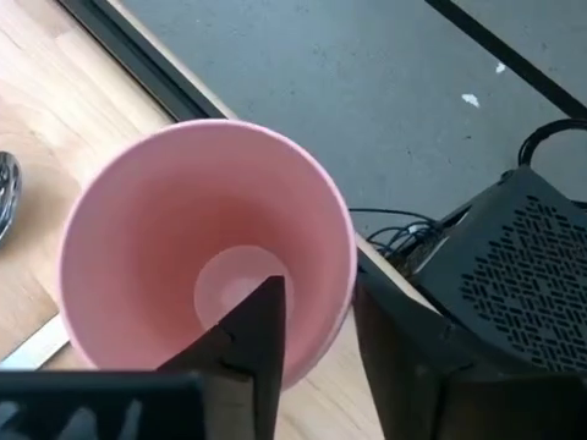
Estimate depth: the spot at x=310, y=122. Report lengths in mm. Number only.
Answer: 1170
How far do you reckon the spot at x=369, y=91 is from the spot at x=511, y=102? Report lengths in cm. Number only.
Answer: 44.3
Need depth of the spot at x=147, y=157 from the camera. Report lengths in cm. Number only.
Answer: 10.5
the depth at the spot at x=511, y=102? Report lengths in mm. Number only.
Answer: 1242
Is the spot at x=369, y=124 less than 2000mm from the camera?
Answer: yep
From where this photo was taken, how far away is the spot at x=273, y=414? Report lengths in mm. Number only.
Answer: 80
